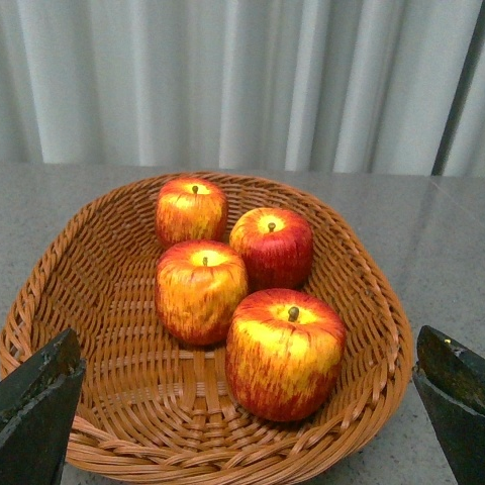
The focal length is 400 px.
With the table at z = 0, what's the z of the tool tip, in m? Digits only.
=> 0.154
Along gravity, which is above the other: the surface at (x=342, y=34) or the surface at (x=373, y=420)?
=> surface at (x=342, y=34)
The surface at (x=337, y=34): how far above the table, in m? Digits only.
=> 0.200
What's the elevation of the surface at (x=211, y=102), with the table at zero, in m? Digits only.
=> 0.099
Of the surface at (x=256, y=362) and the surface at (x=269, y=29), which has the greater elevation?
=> surface at (x=269, y=29)
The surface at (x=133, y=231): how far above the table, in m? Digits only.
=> 0.031
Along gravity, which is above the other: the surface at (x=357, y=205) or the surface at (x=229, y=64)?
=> surface at (x=229, y=64)
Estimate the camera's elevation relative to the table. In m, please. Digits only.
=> 0.221
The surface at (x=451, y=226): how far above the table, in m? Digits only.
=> 0.000
